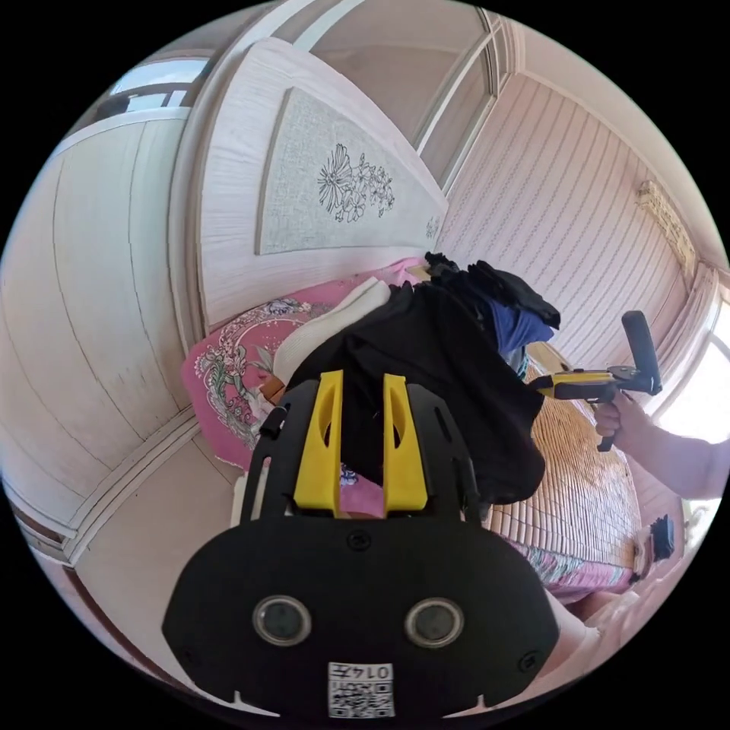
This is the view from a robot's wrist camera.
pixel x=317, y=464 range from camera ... 7.0 cm
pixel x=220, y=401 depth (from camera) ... 32.4 cm
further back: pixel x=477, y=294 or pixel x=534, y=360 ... pixel x=534, y=360
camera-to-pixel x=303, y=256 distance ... 50.5 cm
